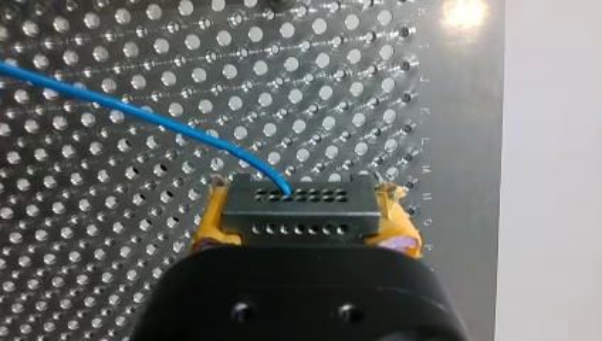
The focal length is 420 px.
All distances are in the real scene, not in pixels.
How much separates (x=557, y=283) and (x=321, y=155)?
0.210 meters

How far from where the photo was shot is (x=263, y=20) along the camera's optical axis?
26.5 cm

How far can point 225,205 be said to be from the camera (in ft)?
0.404

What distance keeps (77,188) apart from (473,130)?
0.915 ft

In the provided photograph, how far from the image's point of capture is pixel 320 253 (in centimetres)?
8.4

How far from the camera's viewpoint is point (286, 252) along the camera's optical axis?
0.277ft

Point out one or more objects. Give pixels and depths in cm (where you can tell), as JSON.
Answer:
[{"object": "black connector", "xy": [298, 203], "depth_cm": 12.2}, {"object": "tabletop", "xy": [107, 270], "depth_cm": 32.8}, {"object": "blue cable", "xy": [141, 111]}]

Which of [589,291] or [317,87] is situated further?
[589,291]

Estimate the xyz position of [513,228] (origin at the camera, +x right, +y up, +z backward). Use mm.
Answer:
(156, -38, -312)

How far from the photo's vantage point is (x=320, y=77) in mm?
276

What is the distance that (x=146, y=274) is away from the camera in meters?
0.328

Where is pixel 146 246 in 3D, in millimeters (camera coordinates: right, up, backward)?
(-115, -53, -320)

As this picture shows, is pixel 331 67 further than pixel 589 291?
No

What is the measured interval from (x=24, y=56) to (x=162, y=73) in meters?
0.090

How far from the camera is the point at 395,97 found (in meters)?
0.278

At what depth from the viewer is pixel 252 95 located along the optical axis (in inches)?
11.06

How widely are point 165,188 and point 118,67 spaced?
86mm
